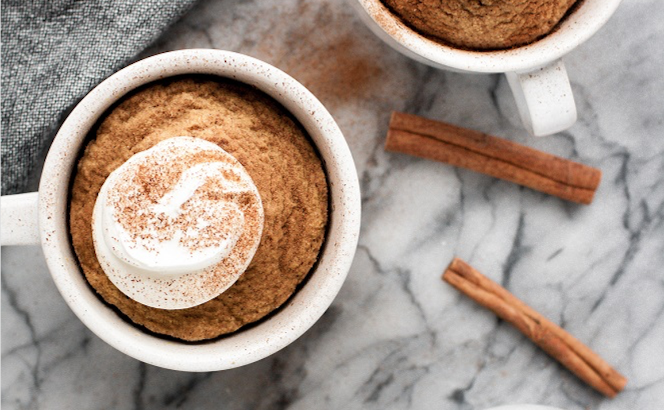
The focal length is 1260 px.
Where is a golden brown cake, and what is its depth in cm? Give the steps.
Position in the image: (261, 160)
Opposite edges: (147, 86), (281, 303)
Size in pixels = √((281 - 147)² + (303 - 86)²) = 255 px
True size ≈ 8.4 cm
Depth = focal length × true size / size in pixels = 1260 × 8.4 / 255 = 41.5 cm
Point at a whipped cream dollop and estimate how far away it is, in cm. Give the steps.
Position in the image: (177, 223)
Opposite edges: (116, 285), (238, 162)
Size in pixels = √((238 - 116)² + (285 - 162)²) = 173 px
True size ≈ 5.4 cm
Depth = focal length × true size / size in pixels = 1260 × 5.4 / 173 = 39.3 cm
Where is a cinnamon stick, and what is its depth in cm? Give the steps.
Position in the image: (493, 157)
Opposite edges: (389, 127), (596, 187)
Size in pixels = √((596 - 389)² + (187 - 127)²) = 216 px
True size ≈ 8.4 cm
Depth = focal length × true size / size in pixels = 1260 × 8.4 / 216 = 49.0 cm
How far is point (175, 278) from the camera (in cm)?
39.5
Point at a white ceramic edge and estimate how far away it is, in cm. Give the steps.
Position in the image: (286, 314)
Opposite edges: (42, 229), (358, 203)
Size in pixels = √((358 - 42)² + (229 - 203)²) = 317 px
True size ≈ 10.3 cm
Depth = focal length × true size / size in pixels = 1260 × 10.3 / 317 = 40.9 cm
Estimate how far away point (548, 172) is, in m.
0.493
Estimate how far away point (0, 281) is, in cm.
48.1
